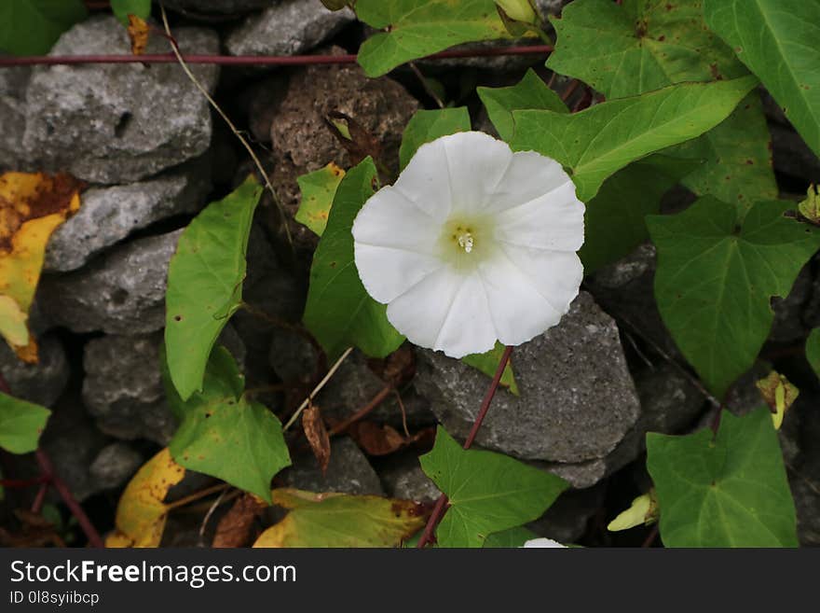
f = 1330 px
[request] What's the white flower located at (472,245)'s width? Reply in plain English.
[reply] I'd put it at 5.5 centimetres.
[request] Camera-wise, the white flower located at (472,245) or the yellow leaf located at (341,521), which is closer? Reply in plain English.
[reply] Looks like the white flower.
